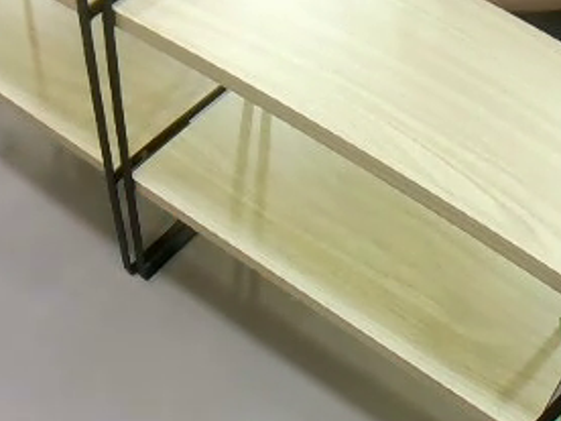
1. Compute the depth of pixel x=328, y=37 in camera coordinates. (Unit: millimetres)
489 mm.
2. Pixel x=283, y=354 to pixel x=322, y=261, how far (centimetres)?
15.9 cm.
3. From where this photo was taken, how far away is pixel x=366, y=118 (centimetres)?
44.5 cm.
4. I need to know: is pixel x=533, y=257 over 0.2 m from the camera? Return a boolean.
True
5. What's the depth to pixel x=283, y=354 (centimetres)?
71.6 cm.
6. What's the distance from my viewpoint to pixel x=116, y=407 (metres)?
0.671 m.
